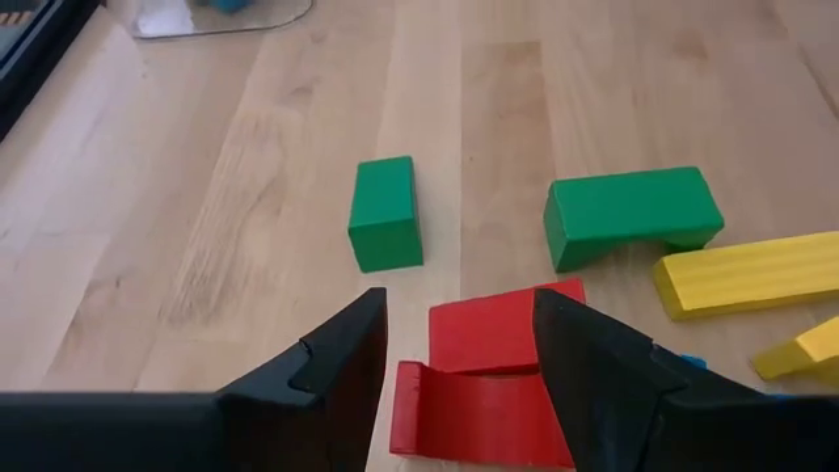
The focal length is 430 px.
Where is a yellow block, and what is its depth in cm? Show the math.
Pixel: (764, 274)
Opposite edges: (744, 244), (754, 309)
Size in the image = sqrt((754 - 744)**2 + (309 - 244)**2) = 66 px
True size ~ 2.6 cm
Depth = focal length * true size / size in the image = 430 * 2.6 / 66 = 16.9 cm
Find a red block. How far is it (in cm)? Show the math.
Pixel: (481, 342)
Opposite edges: (483, 298), (483, 373)
Size in the image = 373 - 298 = 75 px
True size ~ 2.9 cm
Depth = focal length * true size / size in the image = 430 * 2.9 / 75 = 16.6 cm
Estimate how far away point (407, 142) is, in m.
0.235
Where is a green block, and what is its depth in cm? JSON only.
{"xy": [650, 205], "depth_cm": 16.7}
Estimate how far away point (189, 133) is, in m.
0.258
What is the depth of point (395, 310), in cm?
18.8
